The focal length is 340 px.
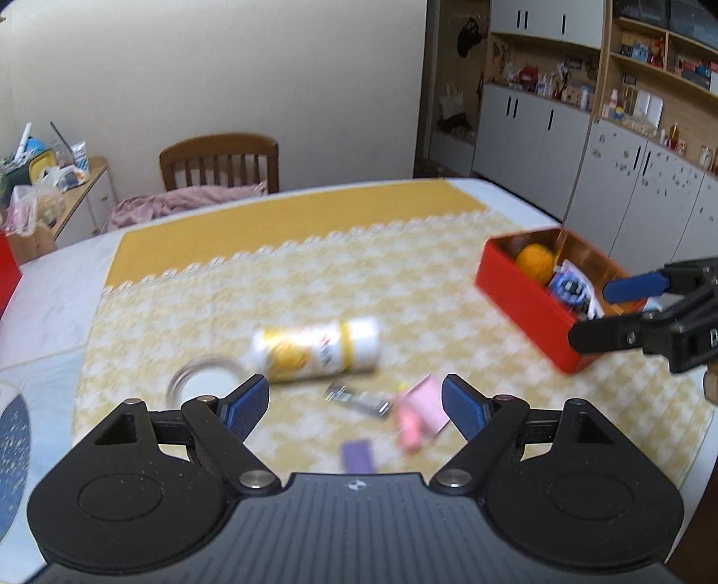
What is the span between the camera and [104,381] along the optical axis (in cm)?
27.1

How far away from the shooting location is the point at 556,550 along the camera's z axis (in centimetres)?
3.5

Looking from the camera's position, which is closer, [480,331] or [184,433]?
[184,433]

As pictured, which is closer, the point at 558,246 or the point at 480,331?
the point at 480,331

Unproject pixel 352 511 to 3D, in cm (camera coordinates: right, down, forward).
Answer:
(-0.1, 3.7, 5.1)

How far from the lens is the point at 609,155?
1.480 meters

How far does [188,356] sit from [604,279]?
54.5cm

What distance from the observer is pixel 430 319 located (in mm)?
366

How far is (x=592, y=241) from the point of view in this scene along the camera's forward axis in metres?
1.797

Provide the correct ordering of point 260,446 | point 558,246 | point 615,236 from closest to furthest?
point 260,446 → point 558,246 → point 615,236

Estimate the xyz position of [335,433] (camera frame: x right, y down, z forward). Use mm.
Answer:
(-17, 109, 258)

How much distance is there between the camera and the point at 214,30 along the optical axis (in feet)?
2.578

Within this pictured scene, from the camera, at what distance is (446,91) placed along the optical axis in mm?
2699

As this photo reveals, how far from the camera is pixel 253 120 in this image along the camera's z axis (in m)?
1.065

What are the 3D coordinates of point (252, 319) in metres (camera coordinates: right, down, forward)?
(-0.113, 0.022, 0.355)

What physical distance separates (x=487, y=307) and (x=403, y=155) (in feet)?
4.069

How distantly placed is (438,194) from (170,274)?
0.512 meters

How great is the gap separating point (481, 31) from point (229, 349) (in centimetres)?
336.6

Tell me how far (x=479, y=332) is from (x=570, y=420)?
287 mm

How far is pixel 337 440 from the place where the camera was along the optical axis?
0.253m

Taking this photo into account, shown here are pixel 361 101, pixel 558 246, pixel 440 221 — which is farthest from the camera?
pixel 361 101

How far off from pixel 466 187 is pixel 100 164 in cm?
115.5

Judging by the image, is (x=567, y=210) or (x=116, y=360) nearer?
(x=116, y=360)
